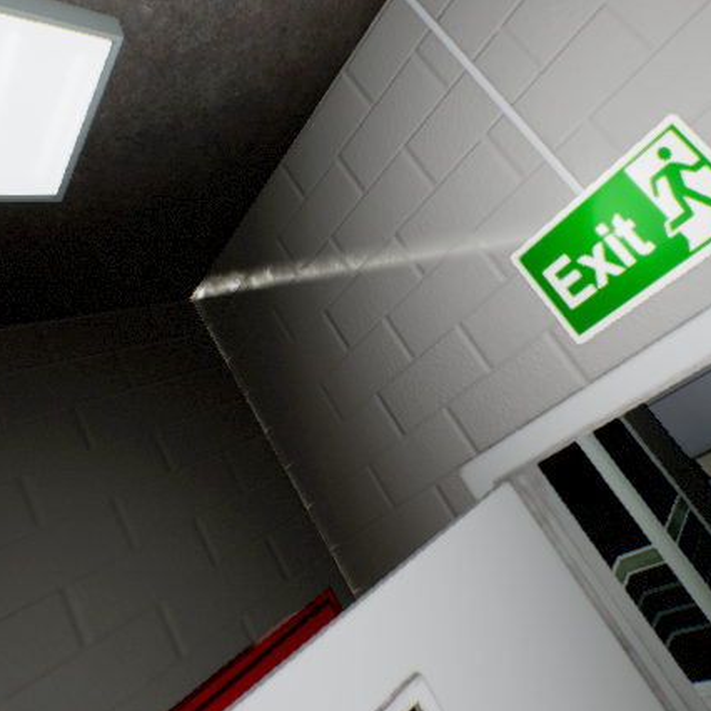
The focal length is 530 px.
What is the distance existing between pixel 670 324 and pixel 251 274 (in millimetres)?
1440

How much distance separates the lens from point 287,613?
1879mm

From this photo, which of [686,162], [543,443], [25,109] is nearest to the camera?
[686,162]

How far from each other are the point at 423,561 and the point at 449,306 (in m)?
0.66

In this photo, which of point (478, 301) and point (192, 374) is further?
point (192, 374)

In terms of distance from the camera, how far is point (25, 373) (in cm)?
179

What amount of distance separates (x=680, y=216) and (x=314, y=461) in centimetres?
144

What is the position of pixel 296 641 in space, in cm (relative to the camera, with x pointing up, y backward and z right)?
(-75, -155, -15)

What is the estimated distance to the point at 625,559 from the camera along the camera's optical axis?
387cm

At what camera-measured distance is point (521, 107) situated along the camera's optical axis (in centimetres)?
125

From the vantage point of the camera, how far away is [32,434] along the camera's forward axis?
171cm

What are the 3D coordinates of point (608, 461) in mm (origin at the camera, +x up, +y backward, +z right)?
(-732, -3831, 1807)

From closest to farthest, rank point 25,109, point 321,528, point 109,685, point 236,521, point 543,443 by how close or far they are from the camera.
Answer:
point 25,109
point 543,443
point 109,685
point 236,521
point 321,528

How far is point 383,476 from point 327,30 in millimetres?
1385

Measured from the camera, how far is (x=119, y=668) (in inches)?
61.0

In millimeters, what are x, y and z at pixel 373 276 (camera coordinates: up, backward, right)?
(259, -1675, 59)

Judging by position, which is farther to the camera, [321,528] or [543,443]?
[321,528]

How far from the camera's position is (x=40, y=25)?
3.23ft

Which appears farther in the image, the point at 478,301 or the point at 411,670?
the point at 478,301

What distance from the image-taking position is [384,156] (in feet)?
5.07

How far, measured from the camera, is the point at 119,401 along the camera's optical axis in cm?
192

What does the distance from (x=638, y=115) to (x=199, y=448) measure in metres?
1.71

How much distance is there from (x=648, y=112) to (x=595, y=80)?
0.47 feet
